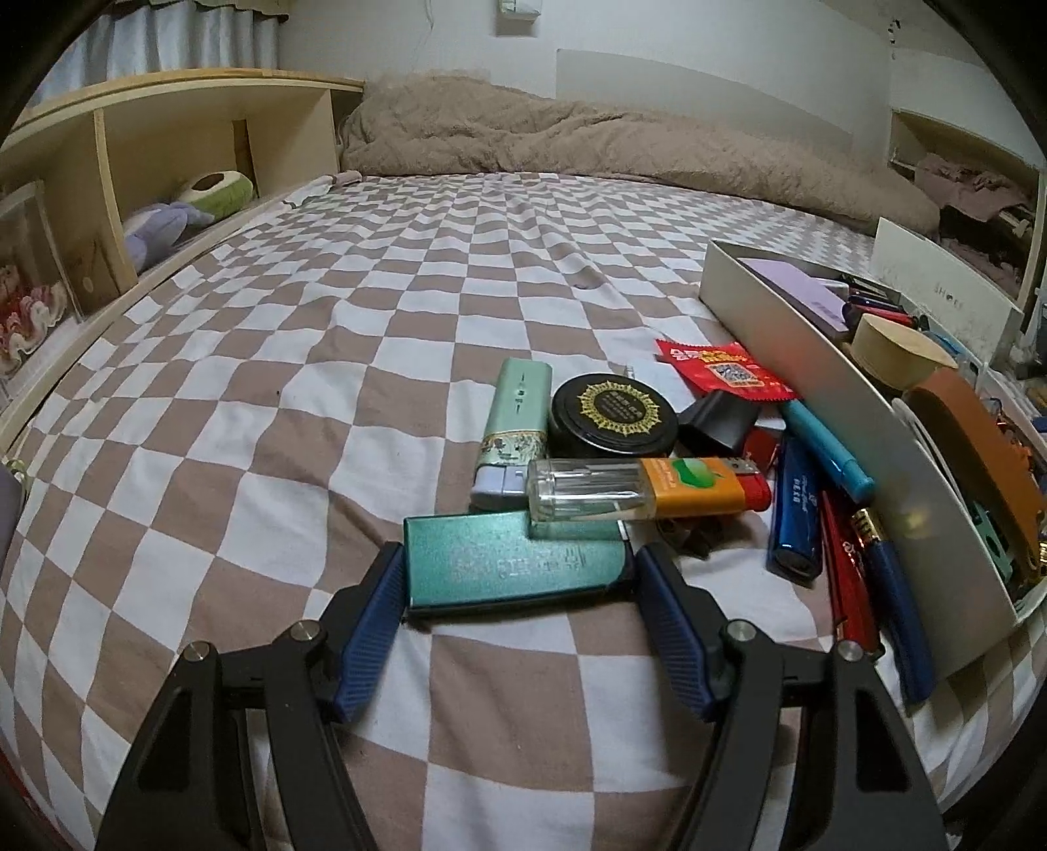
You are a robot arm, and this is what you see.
**Pushing it away from the image centre, which direction does the box @ x=783, y=338 go: right or left?**
right

**To get the red packet @ x=710, y=367 more centred, should the arm rotate the camera a bit right?**
yes

